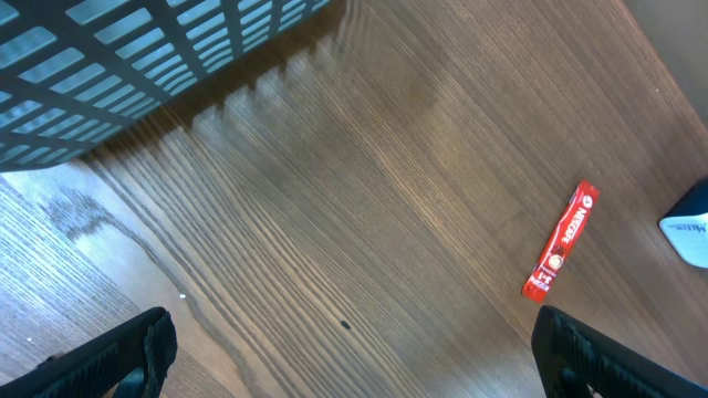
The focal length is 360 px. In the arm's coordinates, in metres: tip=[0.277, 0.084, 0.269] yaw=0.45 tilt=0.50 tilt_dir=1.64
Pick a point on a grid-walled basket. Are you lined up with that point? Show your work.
Grid-walled basket: pixel (102, 56)
Spot straight below the gripper: (298, 233)
Error right in the image ≈ -0.108 m
Error up in the image ≈ 0.105 m
Image right, in the arm's axes = (cos(yaw), sin(yaw)) = (cos(0.45), sin(0.45)) = (0.900, 0.435)
Image up, in the arm's axes = (-sin(yaw), cos(yaw)) = (-0.435, 0.900)
Move = error right * image right + error up * image up = -0.108 * (0.900, 0.435) + 0.105 * (-0.435, 0.900) = (-0.143, 0.048) m
Goal = tip + move = (0.277, 0.084) + (-0.143, 0.048) = (0.134, 0.132) m
Distance to move = sqrt((-0.143)^2 + 0.048^2) = 0.151 m
Lined up (within 0.02 m)? 0.151 >= 0.02, so no
